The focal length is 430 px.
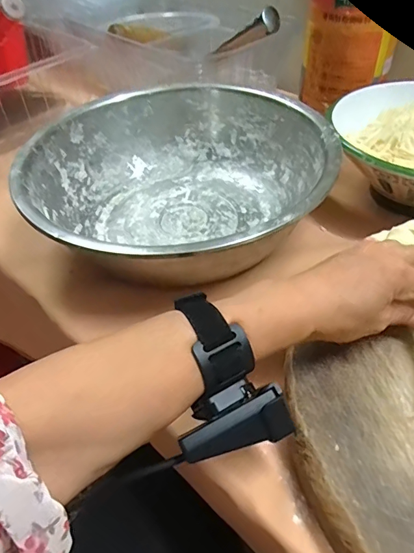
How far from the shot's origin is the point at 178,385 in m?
0.243

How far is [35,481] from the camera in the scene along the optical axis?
0.182 metres

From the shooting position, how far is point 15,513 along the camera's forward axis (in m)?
0.174

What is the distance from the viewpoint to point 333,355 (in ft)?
1.125

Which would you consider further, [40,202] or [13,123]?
[13,123]

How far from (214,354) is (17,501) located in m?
0.122

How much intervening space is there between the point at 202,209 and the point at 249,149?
116 mm

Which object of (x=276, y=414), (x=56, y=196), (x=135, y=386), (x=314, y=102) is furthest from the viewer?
(x=314, y=102)

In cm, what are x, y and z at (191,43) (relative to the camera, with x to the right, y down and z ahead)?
(-3.1, -46.3, 85.1)

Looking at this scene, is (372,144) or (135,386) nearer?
(135,386)

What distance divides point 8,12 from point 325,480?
0.735 metres

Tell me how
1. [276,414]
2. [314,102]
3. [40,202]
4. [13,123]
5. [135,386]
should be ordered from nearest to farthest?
[135,386], [276,414], [40,202], [314,102], [13,123]

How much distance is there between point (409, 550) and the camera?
24.7cm

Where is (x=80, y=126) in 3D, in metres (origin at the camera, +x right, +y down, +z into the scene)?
(-0.162, -0.193, 0.551)

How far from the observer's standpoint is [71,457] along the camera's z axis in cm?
21.7

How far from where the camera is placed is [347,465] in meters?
0.282

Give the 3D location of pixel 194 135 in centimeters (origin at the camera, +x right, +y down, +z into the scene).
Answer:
(-1.9, -20.2, 61.2)

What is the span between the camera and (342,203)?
532mm

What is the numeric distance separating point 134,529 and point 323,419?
0.231m

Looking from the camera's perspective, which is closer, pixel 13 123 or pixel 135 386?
pixel 135 386

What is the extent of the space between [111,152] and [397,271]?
1.405ft

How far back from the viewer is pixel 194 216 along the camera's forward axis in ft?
1.795

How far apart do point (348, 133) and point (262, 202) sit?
0.131 m
